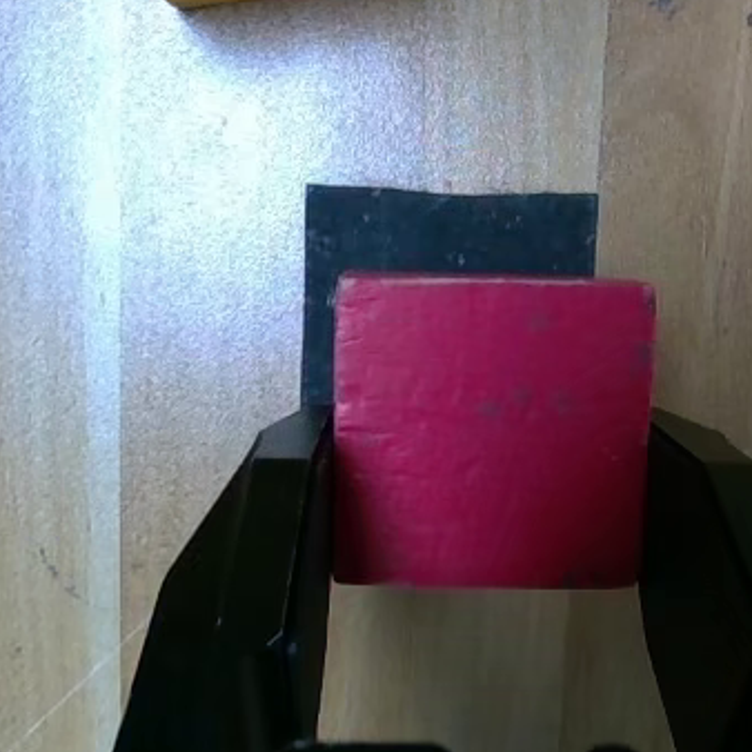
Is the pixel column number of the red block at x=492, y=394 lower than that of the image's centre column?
no

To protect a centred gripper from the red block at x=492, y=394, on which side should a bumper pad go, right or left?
right

